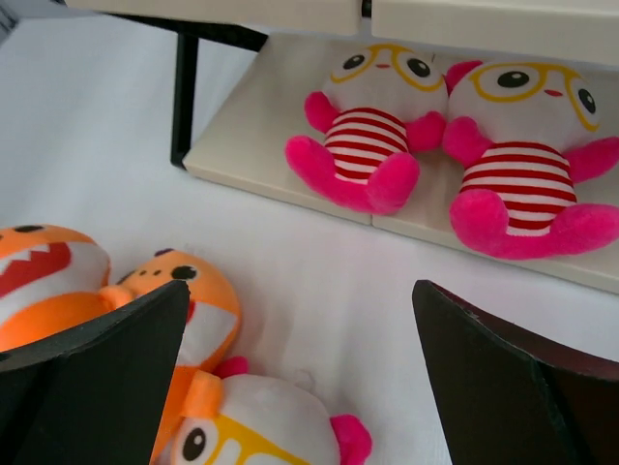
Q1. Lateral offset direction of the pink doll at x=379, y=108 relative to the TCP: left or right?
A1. Right

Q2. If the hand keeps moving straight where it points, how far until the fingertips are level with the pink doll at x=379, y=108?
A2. 22.1 cm

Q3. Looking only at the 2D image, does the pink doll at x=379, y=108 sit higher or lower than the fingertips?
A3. Higher

